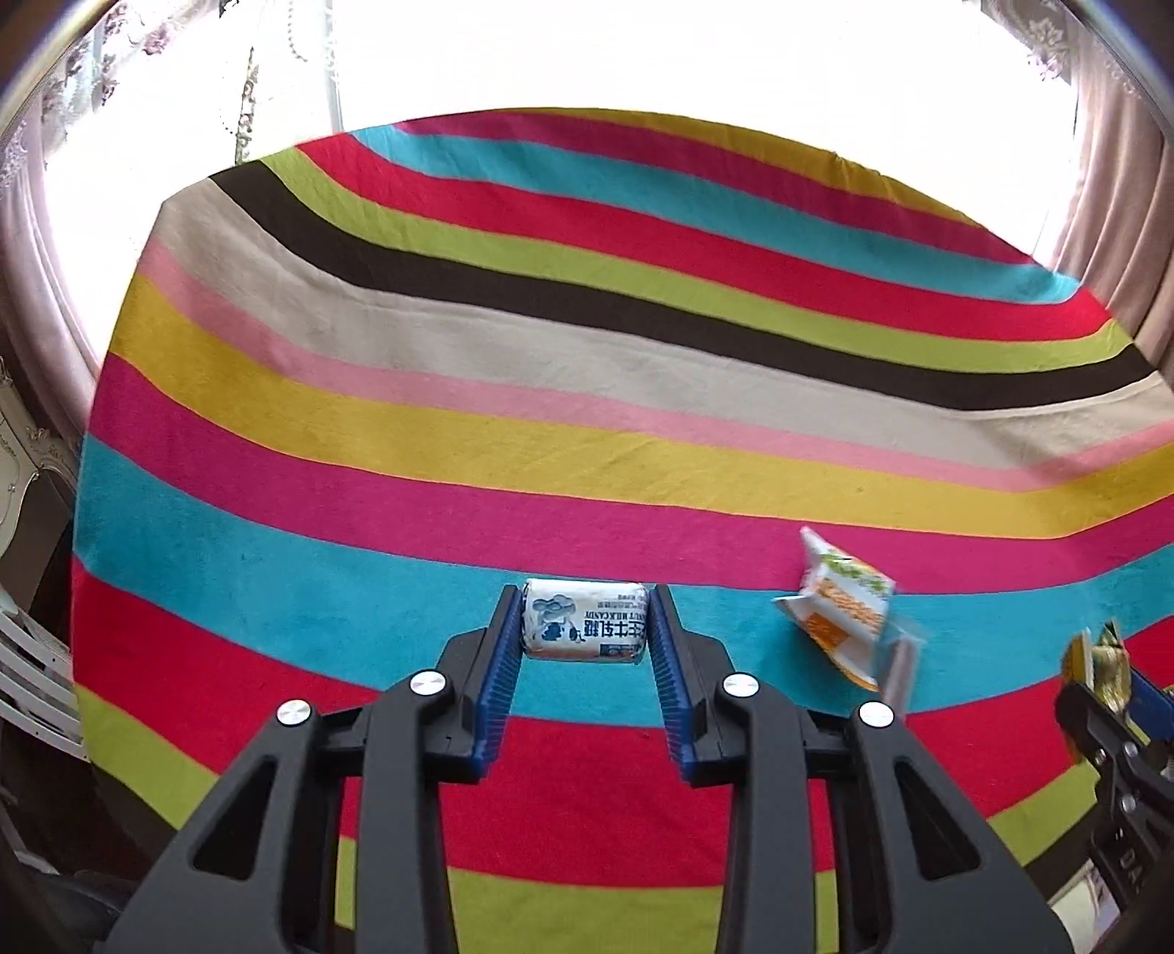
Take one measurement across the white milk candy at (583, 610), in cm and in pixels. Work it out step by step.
Actual span ≈ 2.1 cm
Edges: (582, 662), (585, 581)
Span in the image = √((585 - 582)² + (662 - 581)²) = 81 px
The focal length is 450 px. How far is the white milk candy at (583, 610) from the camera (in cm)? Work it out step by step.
Depth = focal length · actual span / span in the image = 450 · 2.1 / 81 = 11.7 cm
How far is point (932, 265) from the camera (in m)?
0.343
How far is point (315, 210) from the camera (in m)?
0.241
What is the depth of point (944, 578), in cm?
19.8
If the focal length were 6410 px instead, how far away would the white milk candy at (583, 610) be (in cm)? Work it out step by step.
Depth = focal length · actual span / span in the image = 6410 · 2.1 / 81 = 166.2 cm
